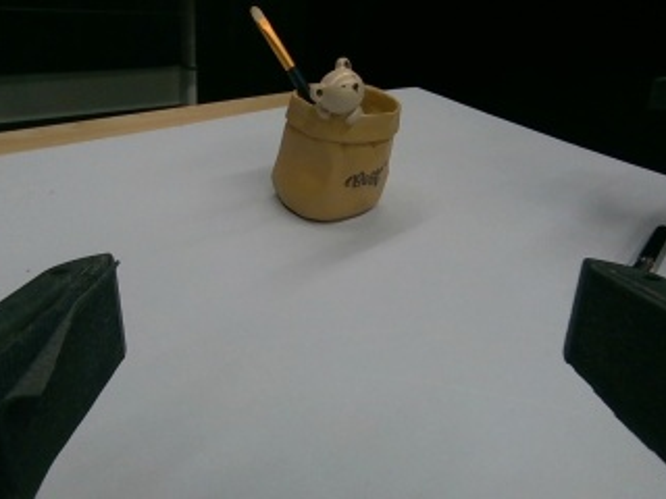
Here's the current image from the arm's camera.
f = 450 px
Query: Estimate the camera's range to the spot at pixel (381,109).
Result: 13.1in
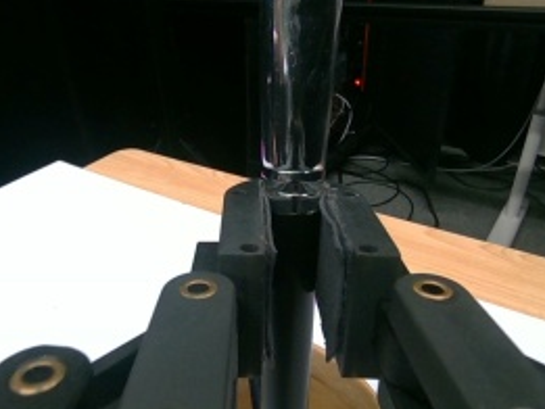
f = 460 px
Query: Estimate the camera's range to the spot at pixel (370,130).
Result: 76.6in
